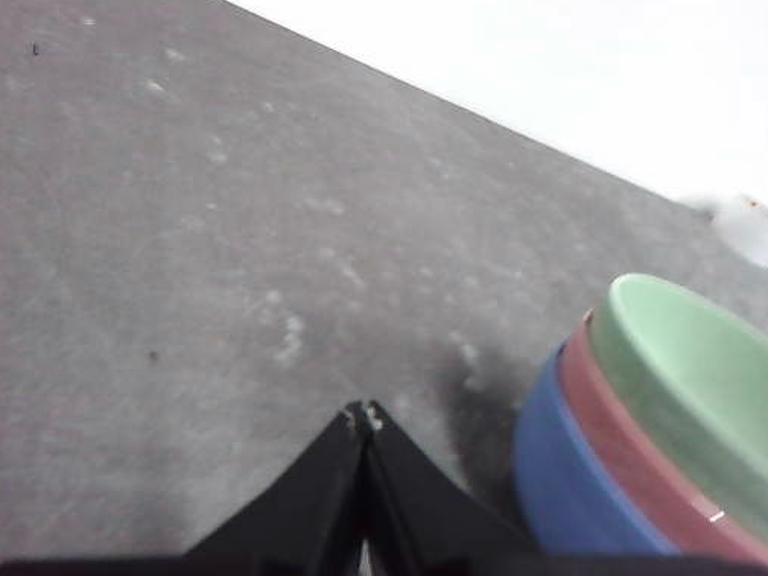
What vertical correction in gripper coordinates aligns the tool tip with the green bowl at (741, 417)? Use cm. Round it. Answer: Down: 12 cm
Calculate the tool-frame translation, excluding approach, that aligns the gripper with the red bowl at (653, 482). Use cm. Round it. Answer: Right: 10 cm; down: 8 cm
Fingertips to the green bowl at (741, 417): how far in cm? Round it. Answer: Roughly 30 cm
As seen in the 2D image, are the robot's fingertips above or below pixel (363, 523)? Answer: Above
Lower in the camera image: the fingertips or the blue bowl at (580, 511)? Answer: The blue bowl at (580, 511)
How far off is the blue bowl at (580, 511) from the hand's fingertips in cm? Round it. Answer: Roughly 16 cm
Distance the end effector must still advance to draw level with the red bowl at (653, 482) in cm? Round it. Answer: Roughly 9 cm
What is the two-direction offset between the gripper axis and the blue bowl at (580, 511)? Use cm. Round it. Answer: Right: 8 cm; down: 10 cm
